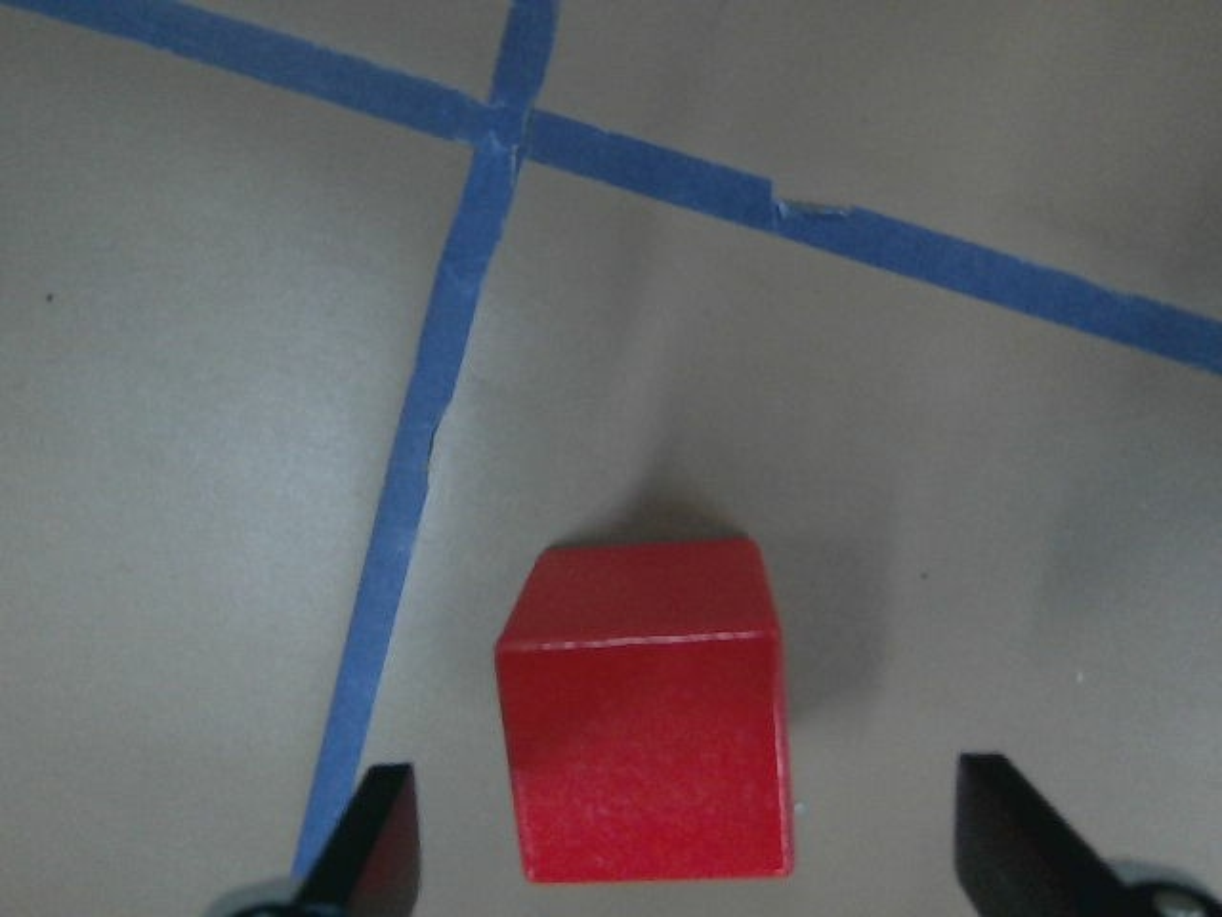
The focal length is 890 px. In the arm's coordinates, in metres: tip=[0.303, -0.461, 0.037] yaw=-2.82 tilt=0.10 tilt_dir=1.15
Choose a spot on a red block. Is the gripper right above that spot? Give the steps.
Red block: pixel (638, 650)
Where the gripper would land: (680, 780)
Offset right in the image ≈ -0.006 m
Offset up in the image ≈ 0.028 m
Image right, in the arm's axes = (cos(yaw), sin(yaw)) = (cos(-2.82), sin(-2.82)) = (-0.949, -0.316)
Image up, in the arm's axes = (-sin(yaw), cos(yaw)) = (0.316, -0.949)
Move = offset right × image right + offset up × image up = -0.006 × (-0.949, -0.316) + 0.028 × (0.316, -0.949) = (0.015, -0.025) m
Goal = tip + move = (0.303, -0.461) + (0.015, -0.025) = (0.318, -0.486) m
Distance to move = √(0.015² + (-0.025)²) = 0.029 m
Lined up (within 0.02 m)? 0.029 ≥ 0.02, so no
